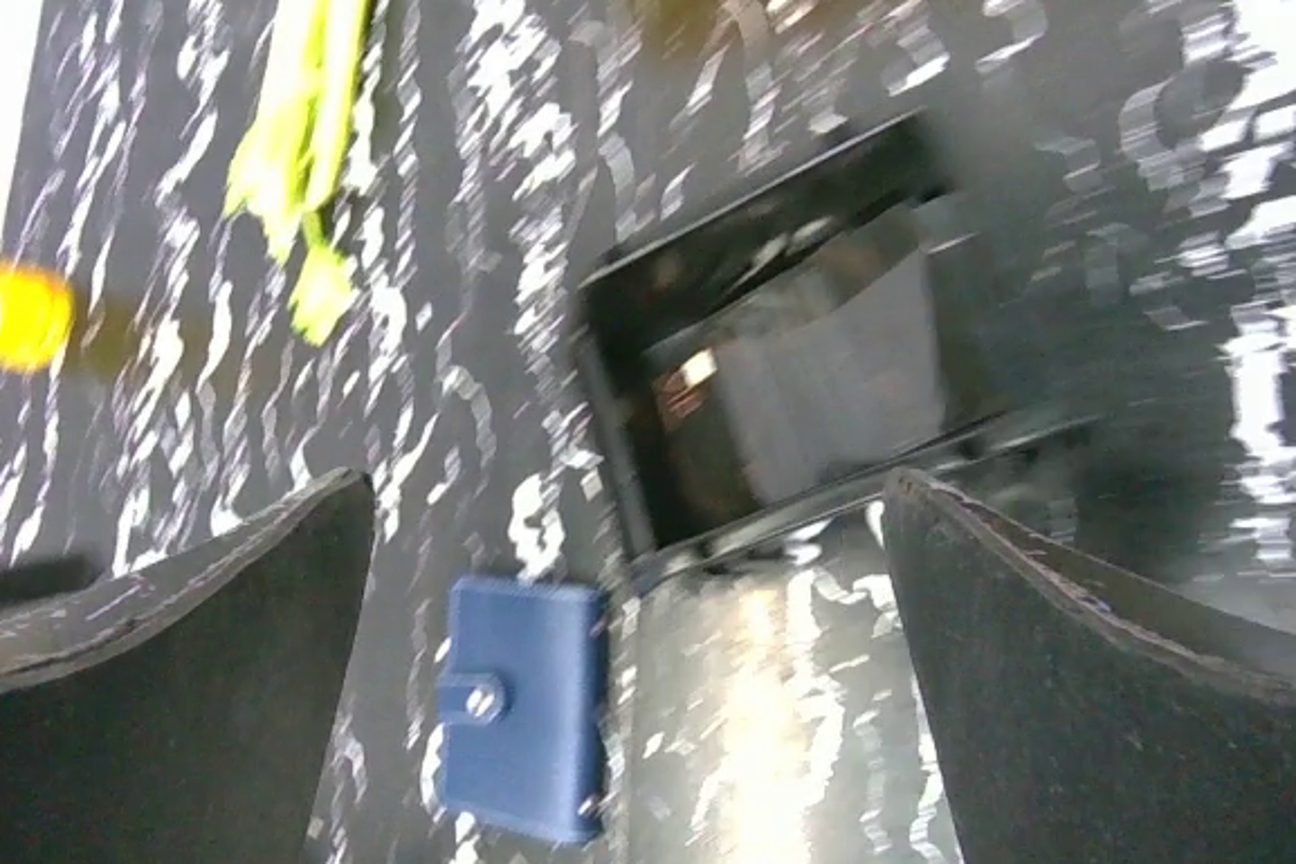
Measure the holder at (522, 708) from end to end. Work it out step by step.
Actual size ~ 10.5 cm
Endpoints: (518, 830), (525, 581)
Apparent size = sqrt((525 - 518)**2 + (830 - 581)**2) = 249 px
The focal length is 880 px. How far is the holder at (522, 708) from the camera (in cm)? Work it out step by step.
Distance = focal length * actual size / apparent size = 880 * 10.5 / 249 = 37.1 cm
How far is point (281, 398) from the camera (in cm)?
51.0
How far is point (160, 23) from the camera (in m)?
0.651
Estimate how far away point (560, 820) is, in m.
0.365
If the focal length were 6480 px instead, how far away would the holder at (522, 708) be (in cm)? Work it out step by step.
Distance = focal length * actual size / apparent size = 6480 * 10.5 / 249 = 273.3 cm
